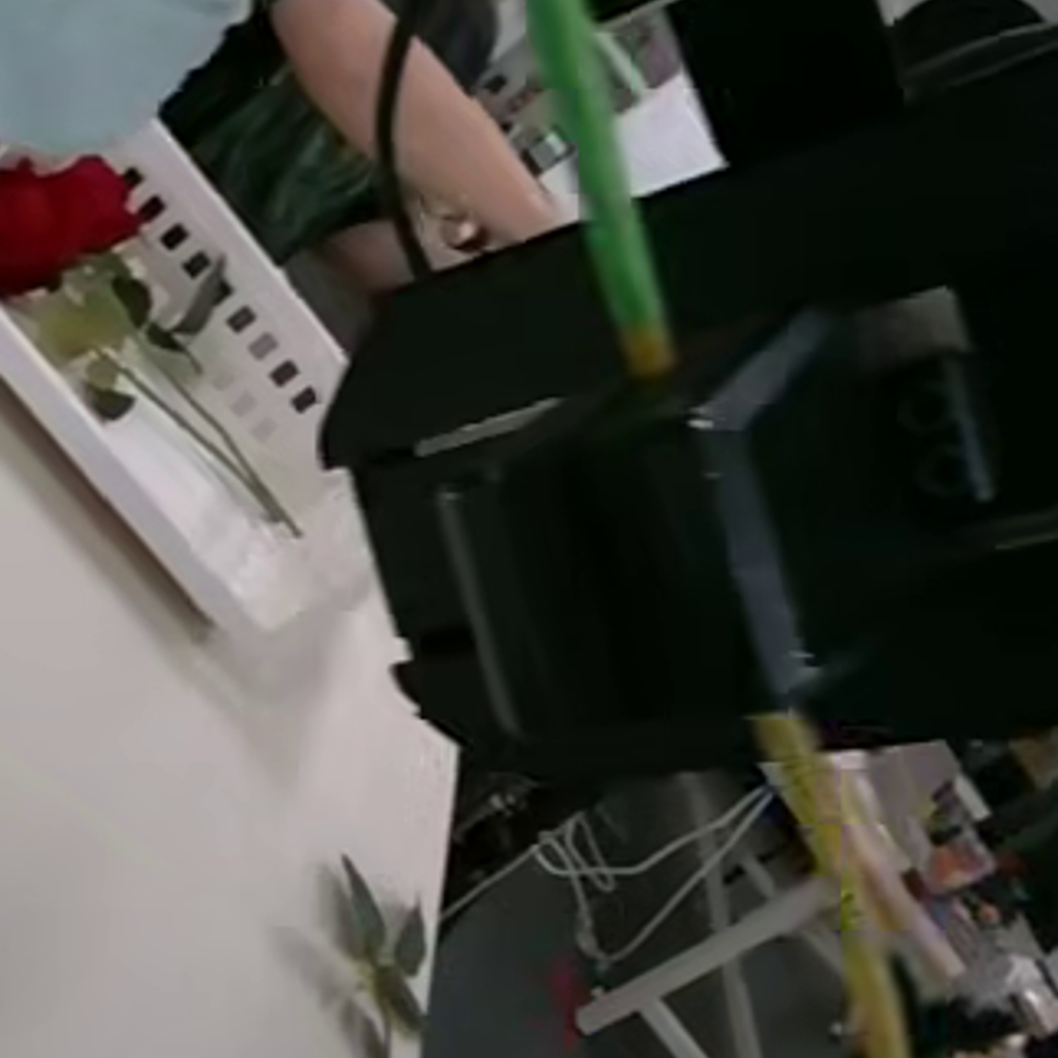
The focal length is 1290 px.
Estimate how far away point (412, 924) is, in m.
0.725
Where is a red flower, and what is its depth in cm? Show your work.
Location: (44, 218)
Endpoints: (12, 164), (74, 264)
Size in the image = √((74 − 12)² + (264 − 164)²) = 118 px
Physical size ≈ 6.8 cm
Distance from the camera = focal length × physical size ÷ size in the image = 1290 × 6.8 ÷ 118 = 74.3 cm
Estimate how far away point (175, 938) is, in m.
0.560
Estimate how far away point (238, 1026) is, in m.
0.558
